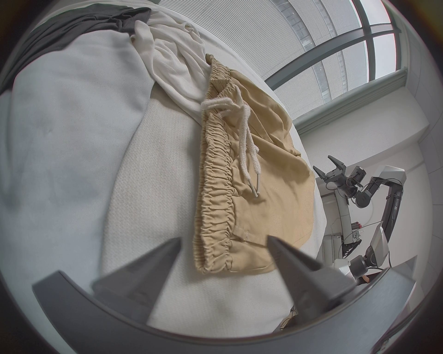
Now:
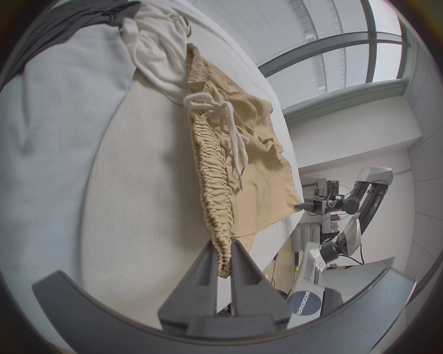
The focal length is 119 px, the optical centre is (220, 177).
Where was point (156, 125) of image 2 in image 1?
[186, 156]
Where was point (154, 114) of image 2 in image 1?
[182, 142]
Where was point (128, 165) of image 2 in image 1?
[157, 219]
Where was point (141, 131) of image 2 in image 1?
[167, 166]
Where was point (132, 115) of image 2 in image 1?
[154, 145]
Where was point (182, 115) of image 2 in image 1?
hidden
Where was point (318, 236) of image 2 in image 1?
[340, 248]
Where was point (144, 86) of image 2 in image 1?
[165, 107]
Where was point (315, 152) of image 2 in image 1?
[329, 161]
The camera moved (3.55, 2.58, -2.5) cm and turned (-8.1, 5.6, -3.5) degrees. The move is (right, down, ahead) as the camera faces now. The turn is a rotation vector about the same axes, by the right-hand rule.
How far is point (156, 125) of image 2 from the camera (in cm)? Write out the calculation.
Same point in image 1: (186, 156)
Lens distortion: too large to triangulate
Depth ~ 12.2 cm
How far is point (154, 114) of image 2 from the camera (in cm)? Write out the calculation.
Same point in image 1: (182, 142)
Lens distortion: too large to triangulate
Depth ~ 12.1 cm
